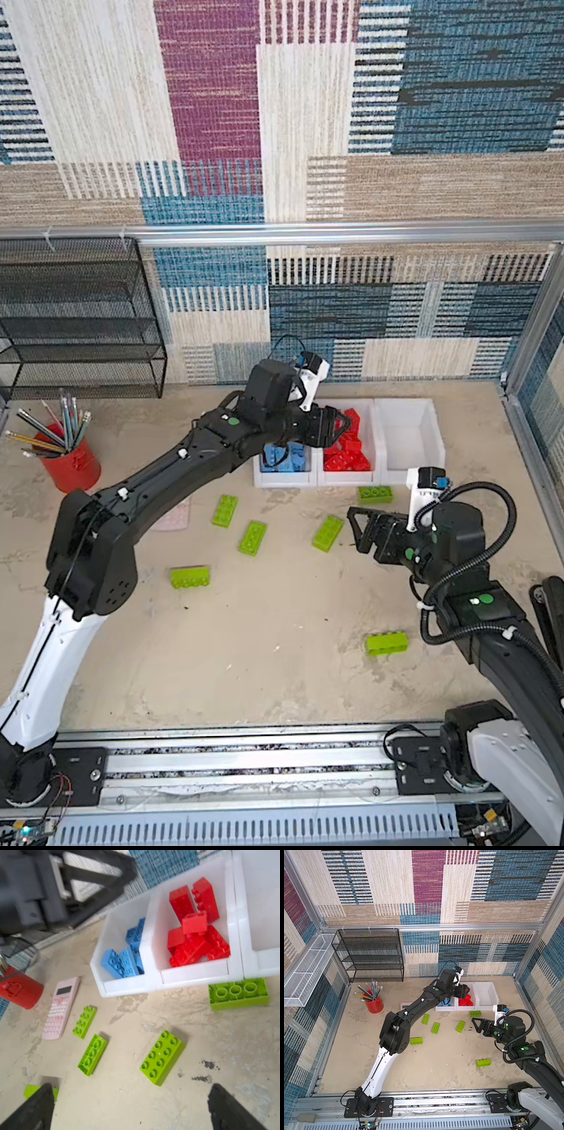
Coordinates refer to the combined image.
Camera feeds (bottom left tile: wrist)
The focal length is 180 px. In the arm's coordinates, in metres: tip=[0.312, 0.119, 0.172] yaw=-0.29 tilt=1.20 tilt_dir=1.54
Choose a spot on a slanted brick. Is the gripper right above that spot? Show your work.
Slanted brick: at (161, 1057)
Going straight down, the gripper lands at: (207, 1118)
Error right in the picture ≈ -0.038 m
Error up in the picture ≈ 0.065 m
Picture right, in the arm's axes = (cos(yaw), sin(yaw)) = (cos(-0.29), sin(-0.29)) = (0.958, -0.286)
Picture up, in the arm's axes = (-sin(yaw), cos(yaw)) = (0.286, 0.958)
Move = error right * picture right + error up * picture up = -0.038 * (0.958, -0.286) + 0.065 * (0.286, 0.958) = (-0.018, 0.073) m
Target = tip + move = (0.312, 0.119) + (-0.018, 0.073) = (0.294, 0.192) m
Length of the move = sqrt((-0.018)^2 + 0.073^2) = 0.075 m
Lined up (within 0.02 m)? 0.075 >= 0.02, so no
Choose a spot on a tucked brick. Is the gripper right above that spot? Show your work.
Tucked brick: at (238, 993)
Going straight down, the gripper lands at: (207, 1118)
Error right in the picture ≈ 0.074 m
Error up in the picture ≈ 0.115 m
Picture right, in the arm's axes = (cos(yaw), sin(yaw)) = (cos(-0.29), sin(-0.29)) = (0.958, -0.286)
Picture up, in the arm's axes = (-sin(yaw), cos(yaw)) = (0.286, 0.958)
Move = error right * picture right + error up * picture up = 0.074 * (0.958, -0.286) + 0.115 * (0.286, 0.958) = (0.104, 0.089) m
Target = tip + move = (0.312, 0.119) + (0.104, 0.089) = (0.416, 0.208) m
Length of the move = sqrt(0.104^2 + 0.089^2) = 0.137 m
Lined up (within 0.02 m)? 0.137 >= 0.02, so no
